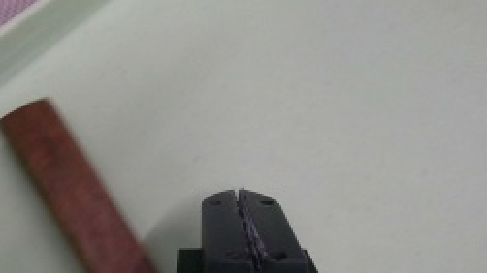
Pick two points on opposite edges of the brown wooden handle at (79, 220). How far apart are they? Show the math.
Real size ~ 1.5 cm
Endpoints: (62, 231), (112, 201)
Apparent size = sqrt((112 - 62)**2 + (231 - 201)**2) = 58 px
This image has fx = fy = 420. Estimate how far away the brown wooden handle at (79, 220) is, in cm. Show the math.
Distance = focal length * real size / apparent size = 420 * 1.5 / 58 = 10.9 cm
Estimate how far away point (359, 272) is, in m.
0.12
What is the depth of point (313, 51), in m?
0.15
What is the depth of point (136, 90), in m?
0.13
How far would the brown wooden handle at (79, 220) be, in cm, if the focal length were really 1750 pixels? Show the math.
Distance = focal length * real size / apparent size = 1750 * 1.5 / 58 = 45.3 cm
